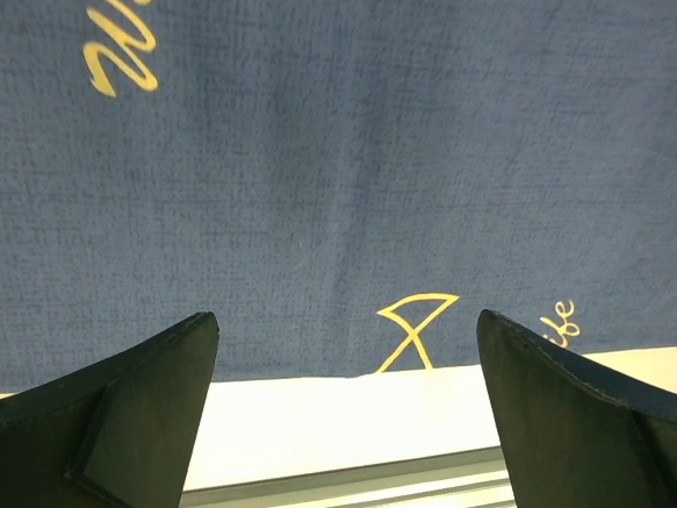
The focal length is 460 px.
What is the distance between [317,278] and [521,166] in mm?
115

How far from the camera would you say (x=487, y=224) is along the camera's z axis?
0.236 m

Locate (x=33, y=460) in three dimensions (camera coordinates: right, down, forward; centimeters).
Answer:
(-4.4, 3.0, 6.4)

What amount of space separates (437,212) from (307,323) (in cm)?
8.8

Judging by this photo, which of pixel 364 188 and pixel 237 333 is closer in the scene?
pixel 364 188

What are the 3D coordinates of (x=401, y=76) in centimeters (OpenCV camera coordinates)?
(2.6, -7.4, 19.1)

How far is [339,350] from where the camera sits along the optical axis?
0.249m

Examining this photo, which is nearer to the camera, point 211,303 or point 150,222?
point 150,222

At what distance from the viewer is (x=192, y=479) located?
279mm

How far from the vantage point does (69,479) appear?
72 mm

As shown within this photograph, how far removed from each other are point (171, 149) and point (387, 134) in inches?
3.60

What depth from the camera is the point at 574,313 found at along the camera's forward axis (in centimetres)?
28.0

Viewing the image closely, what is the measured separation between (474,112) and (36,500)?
0.662 feet

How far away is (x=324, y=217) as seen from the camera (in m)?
0.214

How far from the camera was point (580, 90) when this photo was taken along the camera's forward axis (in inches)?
8.32

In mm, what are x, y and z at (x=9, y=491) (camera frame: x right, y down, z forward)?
(-44, 32, 60)

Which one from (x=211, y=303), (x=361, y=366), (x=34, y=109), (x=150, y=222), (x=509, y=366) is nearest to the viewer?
(x=509, y=366)

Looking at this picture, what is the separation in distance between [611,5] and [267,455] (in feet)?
0.981

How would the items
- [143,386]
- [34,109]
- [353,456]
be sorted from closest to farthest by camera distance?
[143,386] < [34,109] < [353,456]

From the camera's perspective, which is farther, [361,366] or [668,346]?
[668,346]

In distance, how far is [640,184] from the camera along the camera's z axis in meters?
0.244

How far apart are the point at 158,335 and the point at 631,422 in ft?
0.347

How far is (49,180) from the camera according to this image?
182 mm
